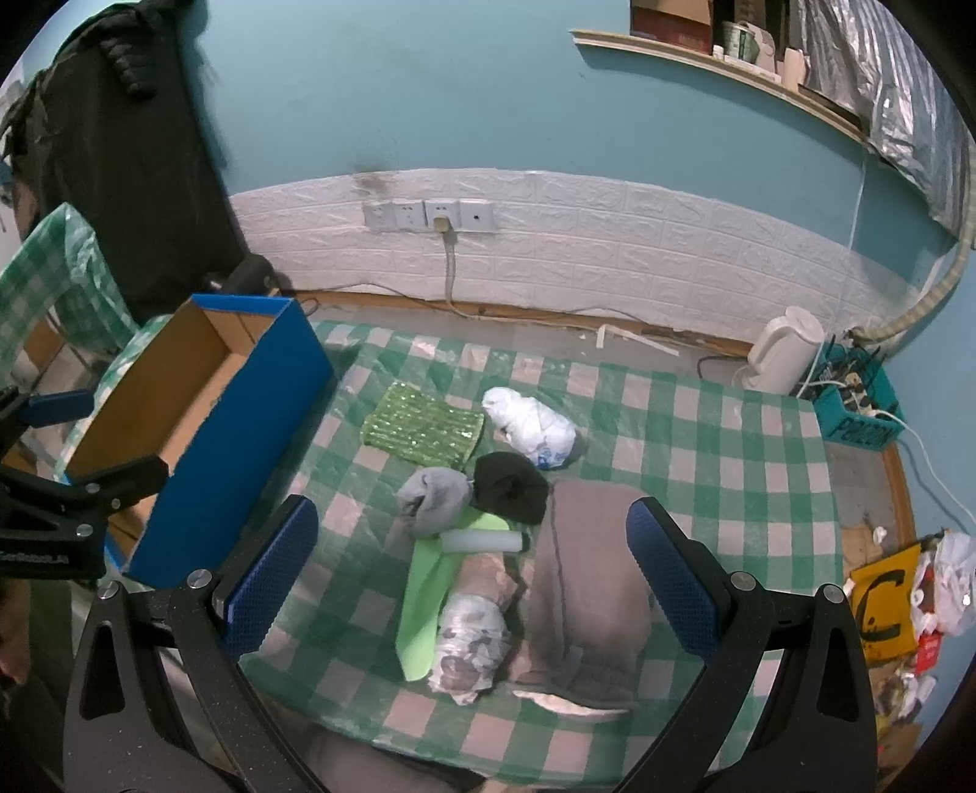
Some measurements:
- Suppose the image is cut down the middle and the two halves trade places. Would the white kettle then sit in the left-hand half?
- Yes
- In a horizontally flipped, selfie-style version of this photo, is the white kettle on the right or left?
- Left
